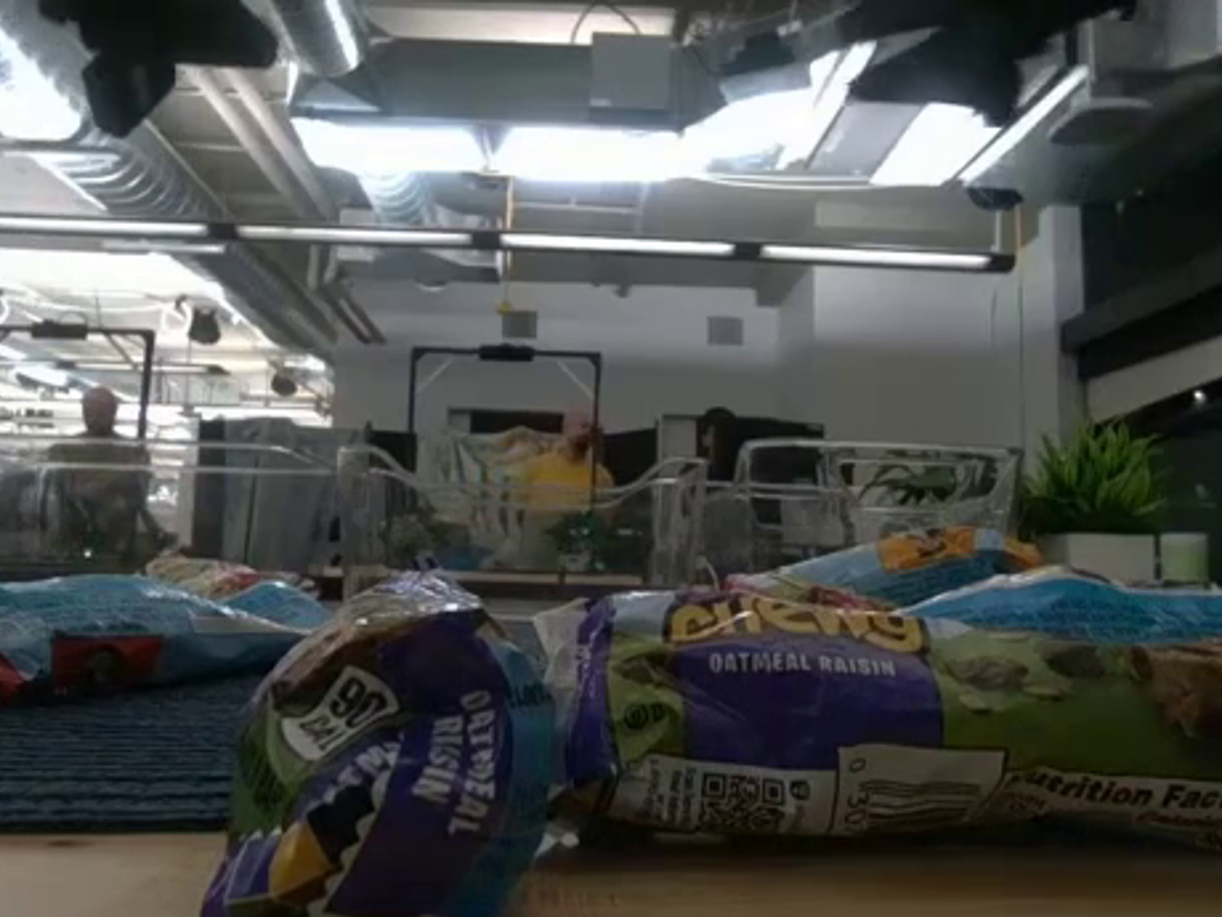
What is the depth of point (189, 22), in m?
0.398
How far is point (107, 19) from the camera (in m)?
0.412
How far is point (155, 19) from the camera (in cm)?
41.2
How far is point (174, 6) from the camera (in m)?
0.390
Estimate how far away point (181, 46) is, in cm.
41.0
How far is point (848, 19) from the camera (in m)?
0.459
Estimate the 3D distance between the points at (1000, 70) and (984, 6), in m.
0.114
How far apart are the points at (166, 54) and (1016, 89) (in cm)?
46.3
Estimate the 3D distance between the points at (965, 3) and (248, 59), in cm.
34.9
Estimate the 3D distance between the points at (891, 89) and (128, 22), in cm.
40.8
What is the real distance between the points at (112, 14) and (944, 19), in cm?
40.7
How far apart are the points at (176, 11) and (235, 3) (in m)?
0.027
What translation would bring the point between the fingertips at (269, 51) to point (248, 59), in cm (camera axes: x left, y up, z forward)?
1.0, -0.4, -0.1
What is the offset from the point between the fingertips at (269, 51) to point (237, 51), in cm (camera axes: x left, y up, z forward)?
1.4, -0.2, -0.4
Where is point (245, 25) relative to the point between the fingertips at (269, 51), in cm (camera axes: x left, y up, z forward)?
0.8, 0.7, -1.0
